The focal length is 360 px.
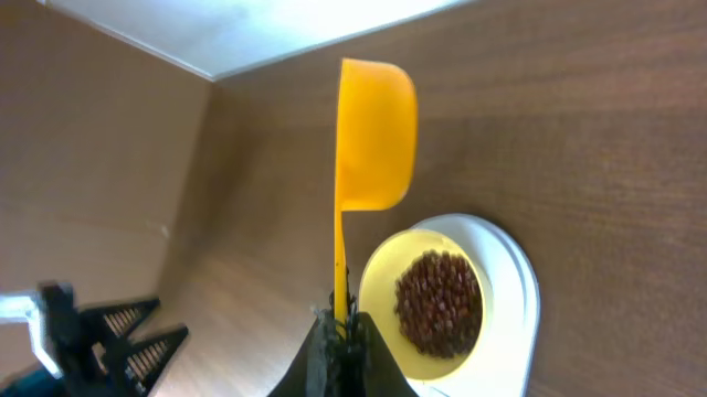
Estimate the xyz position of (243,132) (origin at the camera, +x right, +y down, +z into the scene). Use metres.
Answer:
(-0.227, -0.139, 0.761)

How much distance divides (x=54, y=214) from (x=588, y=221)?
3.149 ft

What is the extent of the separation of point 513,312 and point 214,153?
737 mm

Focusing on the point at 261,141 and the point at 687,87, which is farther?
the point at 261,141

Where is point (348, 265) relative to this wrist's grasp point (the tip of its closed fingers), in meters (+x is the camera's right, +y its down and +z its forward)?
(-0.002, 0.052, 0.373)

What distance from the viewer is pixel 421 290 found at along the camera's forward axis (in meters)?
0.331

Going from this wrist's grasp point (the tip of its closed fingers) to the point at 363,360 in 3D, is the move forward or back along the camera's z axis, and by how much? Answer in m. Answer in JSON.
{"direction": "back", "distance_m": 0.028}

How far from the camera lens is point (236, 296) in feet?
2.096

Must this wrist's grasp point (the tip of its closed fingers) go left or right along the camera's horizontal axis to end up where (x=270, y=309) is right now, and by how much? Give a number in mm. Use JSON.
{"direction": "left", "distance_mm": 126}

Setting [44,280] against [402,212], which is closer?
[402,212]

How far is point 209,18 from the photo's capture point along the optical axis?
0.626 metres

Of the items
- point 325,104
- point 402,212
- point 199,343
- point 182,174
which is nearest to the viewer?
point 402,212

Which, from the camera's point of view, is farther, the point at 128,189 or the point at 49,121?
the point at 128,189

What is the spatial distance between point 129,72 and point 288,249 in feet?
2.031

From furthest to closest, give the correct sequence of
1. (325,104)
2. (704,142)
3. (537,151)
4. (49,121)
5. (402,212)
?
(49,121)
(325,104)
(402,212)
(537,151)
(704,142)

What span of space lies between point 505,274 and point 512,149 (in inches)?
5.01

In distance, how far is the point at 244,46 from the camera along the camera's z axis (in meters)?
0.705

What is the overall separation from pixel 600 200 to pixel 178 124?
908 millimetres

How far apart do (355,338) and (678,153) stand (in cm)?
30.9

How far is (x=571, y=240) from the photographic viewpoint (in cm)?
29.7

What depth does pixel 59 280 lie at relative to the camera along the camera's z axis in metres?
0.783

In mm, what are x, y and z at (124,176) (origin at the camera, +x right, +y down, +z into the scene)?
(-535, -50, 842)

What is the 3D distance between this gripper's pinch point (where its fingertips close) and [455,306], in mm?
236

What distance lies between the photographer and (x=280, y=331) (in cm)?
53.4

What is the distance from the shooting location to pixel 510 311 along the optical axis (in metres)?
0.285

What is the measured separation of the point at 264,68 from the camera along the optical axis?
29.81 inches

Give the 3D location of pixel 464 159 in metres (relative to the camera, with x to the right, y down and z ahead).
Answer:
(0.122, -0.042, 0.384)
